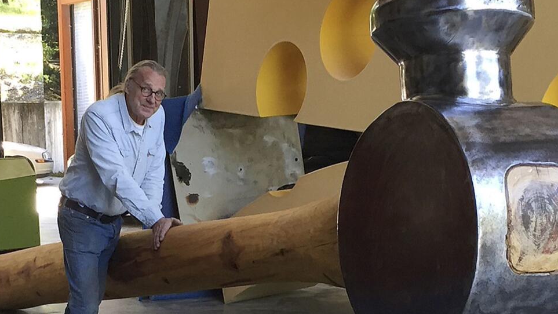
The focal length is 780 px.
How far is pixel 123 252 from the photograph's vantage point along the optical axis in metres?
3.07

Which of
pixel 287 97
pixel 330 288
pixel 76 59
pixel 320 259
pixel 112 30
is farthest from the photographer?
pixel 76 59

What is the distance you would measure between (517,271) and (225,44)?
329cm

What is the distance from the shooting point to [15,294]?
13.2 ft

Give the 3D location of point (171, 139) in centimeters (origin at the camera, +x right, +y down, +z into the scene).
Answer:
(-62, -10, 448)

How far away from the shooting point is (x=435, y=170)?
0.82 m

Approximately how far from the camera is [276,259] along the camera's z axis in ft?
7.89

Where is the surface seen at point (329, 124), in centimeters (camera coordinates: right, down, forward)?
(20, -13, 312)

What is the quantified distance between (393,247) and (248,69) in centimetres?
292

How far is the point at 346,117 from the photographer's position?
3.02 metres

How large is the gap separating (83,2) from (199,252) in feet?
33.1

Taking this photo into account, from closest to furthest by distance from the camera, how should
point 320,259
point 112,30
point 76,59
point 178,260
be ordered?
1. point 320,259
2. point 178,260
3. point 112,30
4. point 76,59

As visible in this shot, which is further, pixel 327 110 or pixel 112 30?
pixel 112 30

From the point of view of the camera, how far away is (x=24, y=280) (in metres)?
3.85

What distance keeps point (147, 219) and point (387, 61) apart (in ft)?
3.43

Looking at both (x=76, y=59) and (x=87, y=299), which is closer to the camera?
(x=87, y=299)

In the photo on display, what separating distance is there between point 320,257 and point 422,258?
1.28 m

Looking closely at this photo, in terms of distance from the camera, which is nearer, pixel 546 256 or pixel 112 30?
pixel 546 256

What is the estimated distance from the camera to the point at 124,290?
3.11m

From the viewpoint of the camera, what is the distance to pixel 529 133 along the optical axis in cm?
82

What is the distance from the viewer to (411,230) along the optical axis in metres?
0.85

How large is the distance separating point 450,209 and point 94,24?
966 cm

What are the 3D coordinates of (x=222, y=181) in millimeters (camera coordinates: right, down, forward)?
(-341, 145, 4676)
